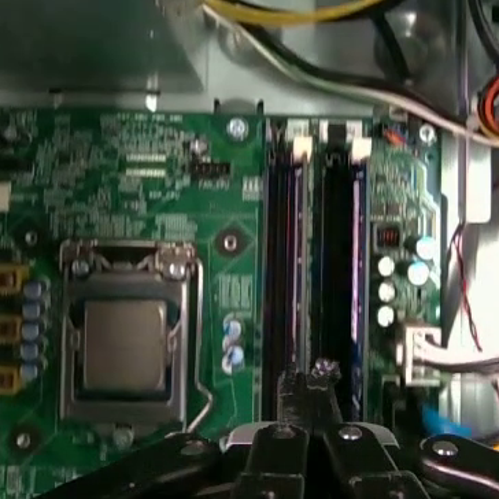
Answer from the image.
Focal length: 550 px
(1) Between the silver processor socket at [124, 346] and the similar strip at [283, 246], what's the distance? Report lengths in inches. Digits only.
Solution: 2.7
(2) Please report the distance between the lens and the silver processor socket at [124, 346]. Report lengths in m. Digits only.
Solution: 0.198
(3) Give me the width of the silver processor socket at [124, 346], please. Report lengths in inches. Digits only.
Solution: 1.8
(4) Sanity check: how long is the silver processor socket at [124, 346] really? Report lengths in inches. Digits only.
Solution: 2.6
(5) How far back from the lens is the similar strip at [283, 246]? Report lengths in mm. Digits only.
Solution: 203
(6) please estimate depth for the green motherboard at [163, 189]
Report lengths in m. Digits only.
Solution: 0.206
